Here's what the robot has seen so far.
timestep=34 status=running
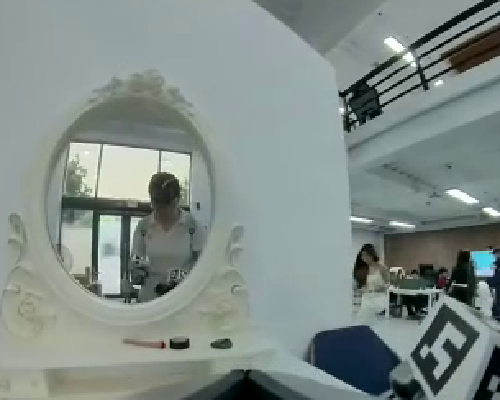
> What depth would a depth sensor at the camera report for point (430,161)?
3146mm
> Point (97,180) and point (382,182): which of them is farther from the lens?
point (382,182)
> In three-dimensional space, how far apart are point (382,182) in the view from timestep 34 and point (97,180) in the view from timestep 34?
4073mm
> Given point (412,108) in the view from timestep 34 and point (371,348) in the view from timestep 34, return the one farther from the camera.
point (412,108) in the view from timestep 34
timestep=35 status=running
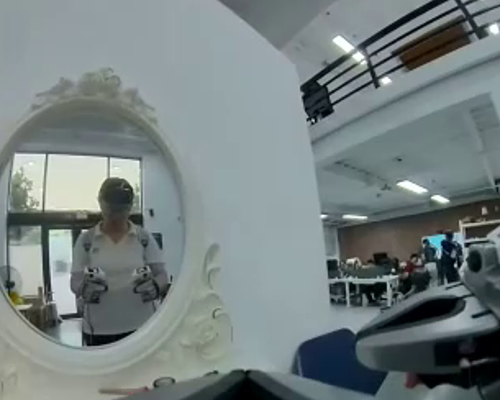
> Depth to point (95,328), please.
437mm
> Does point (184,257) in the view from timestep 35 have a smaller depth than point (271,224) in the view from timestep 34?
yes
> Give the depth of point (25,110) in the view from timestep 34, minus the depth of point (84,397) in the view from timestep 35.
180mm
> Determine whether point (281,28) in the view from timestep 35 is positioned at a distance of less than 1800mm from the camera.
no
